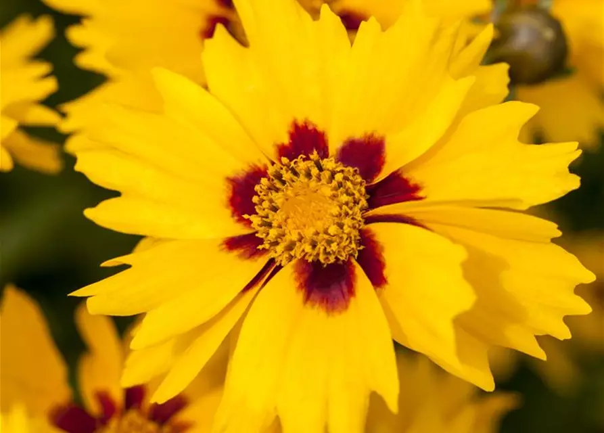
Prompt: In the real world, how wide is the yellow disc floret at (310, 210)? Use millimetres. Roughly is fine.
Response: Just about 12 mm.

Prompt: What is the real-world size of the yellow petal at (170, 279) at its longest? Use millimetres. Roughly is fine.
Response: I'd say 19 mm.

